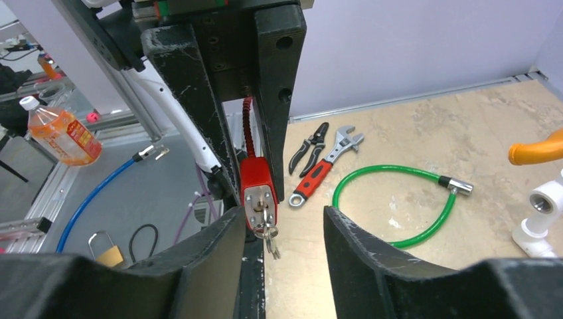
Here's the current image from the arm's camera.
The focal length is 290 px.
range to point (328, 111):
79 centimetres
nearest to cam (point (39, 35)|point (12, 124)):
point (39, 35)
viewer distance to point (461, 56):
73 centimetres
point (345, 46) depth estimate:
69 centimetres
